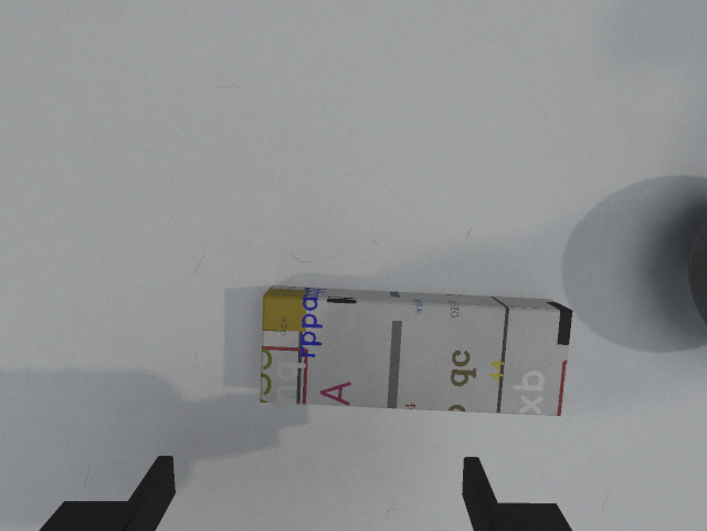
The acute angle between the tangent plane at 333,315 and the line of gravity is 90°.
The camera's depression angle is 83°.
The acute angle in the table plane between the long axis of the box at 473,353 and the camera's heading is 84°.
